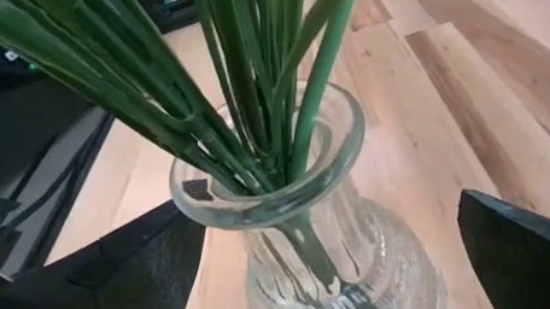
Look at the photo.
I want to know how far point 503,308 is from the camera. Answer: I'd estimate 3.3 inches.
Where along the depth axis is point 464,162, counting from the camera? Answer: I'd say 9.2 inches.
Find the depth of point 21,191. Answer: 78.9 inches or so.
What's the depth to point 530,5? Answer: The camera is 12.7 inches from point 530,5.
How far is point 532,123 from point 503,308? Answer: It comes to 7.7 inches.
